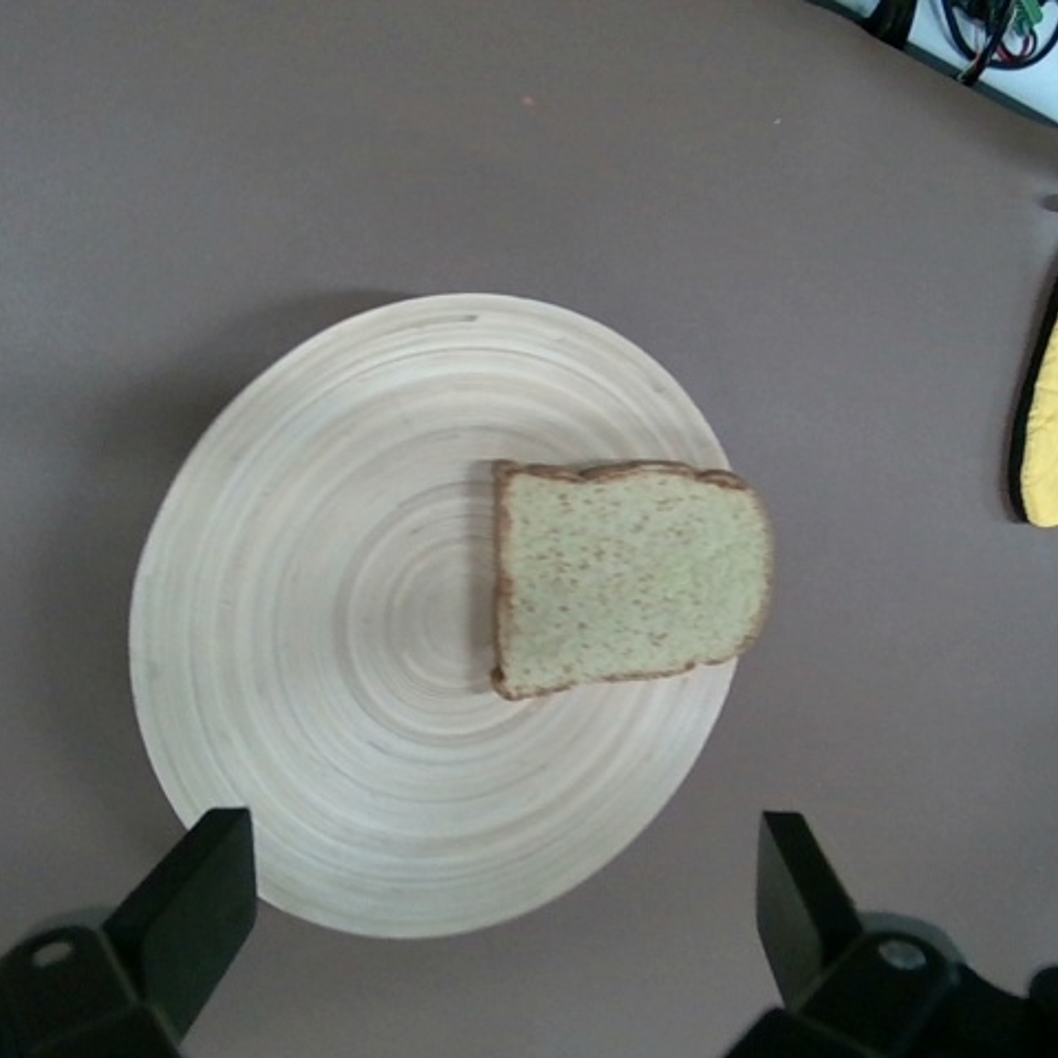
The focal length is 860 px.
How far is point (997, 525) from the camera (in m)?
0.629
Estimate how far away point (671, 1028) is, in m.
0.557
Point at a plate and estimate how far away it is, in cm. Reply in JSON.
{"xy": [316, 585], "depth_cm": 37.8}
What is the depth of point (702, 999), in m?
0.566
